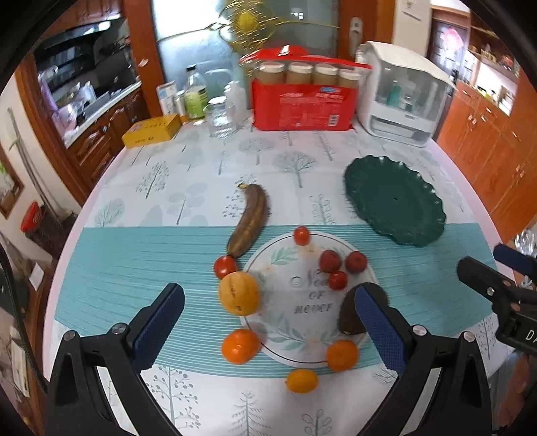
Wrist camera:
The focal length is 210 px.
Q1. Going by the picture, should the dark green scalloped plate at pixel (390,196) be shifted right or left to make it more off-centre?
A1. Right

Q2. Assuming x increases rightward, does the dark green scalloped plate at pixel (390,196) have a larger x-coordinate than the image's centre pixel?
A2. Yes

Q3. If objects in the photo were listed from top to bottom, which of the brown banana at pixel (250,224) or the round yellow striped fruit at pixel (239,294) would come later?
A3. The round yellow striped fruit

